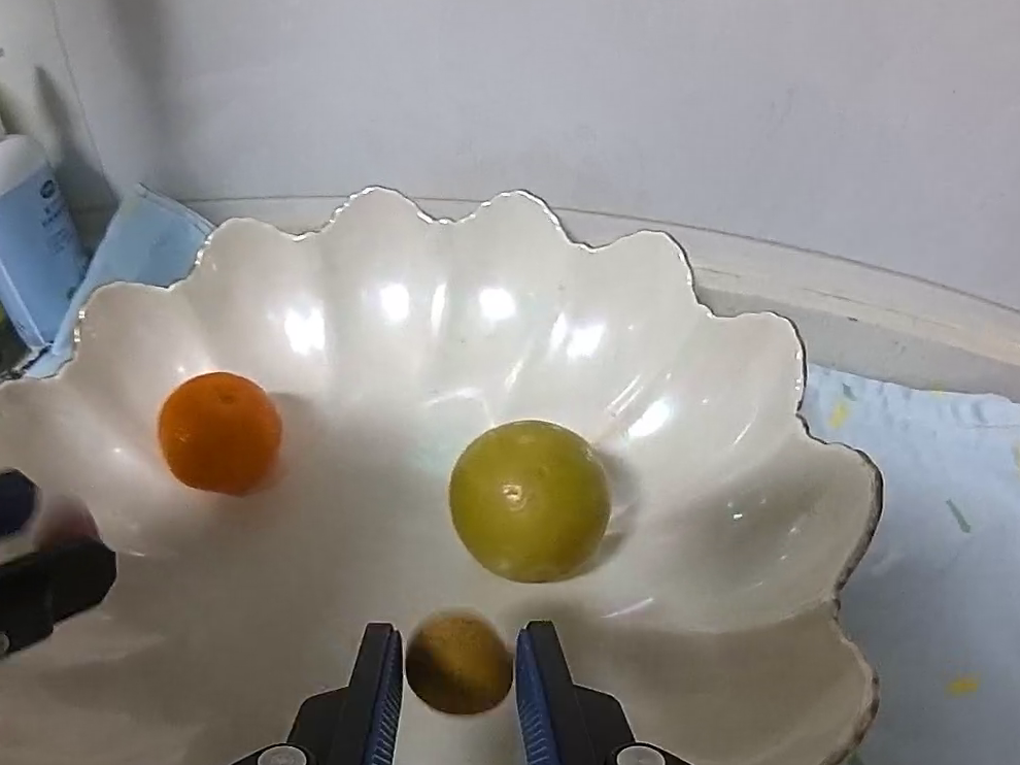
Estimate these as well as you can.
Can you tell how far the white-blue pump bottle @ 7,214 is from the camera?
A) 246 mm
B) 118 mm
A)

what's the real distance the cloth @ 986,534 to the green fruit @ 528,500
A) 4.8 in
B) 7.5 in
B)

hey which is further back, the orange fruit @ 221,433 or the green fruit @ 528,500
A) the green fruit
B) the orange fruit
B)

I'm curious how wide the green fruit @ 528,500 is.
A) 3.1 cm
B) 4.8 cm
B)

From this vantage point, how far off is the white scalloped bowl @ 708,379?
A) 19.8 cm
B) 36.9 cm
A)

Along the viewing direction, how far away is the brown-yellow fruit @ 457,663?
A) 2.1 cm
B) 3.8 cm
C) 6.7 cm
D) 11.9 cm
D)

